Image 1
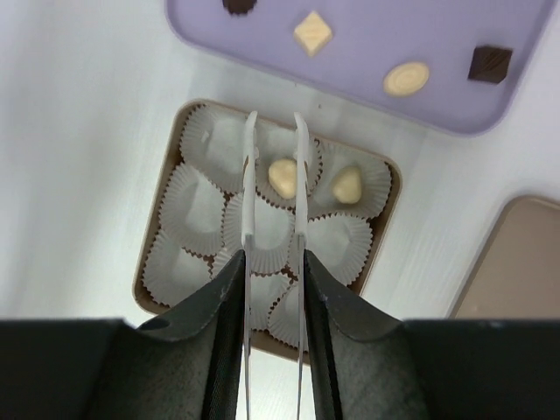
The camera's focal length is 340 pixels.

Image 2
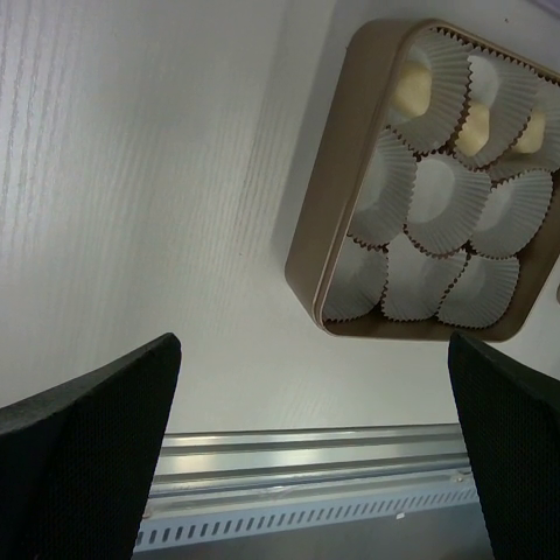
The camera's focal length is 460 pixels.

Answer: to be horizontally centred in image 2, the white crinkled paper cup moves left.
